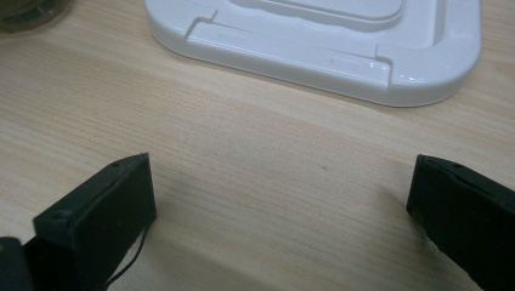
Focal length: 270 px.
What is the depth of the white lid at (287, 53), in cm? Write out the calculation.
Physical size ≈ 13.6 cm
Edge pixels: (181, 53), (479, 53)
Size in the image = 479 − 181 = 298 px
Distance = focal length × physical size ÷ size in the image = 270 × 13.6 ÷ 298 = 12.3 cm
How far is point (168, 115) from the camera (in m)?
0.115
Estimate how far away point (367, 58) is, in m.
0.116
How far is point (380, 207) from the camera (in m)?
0.096
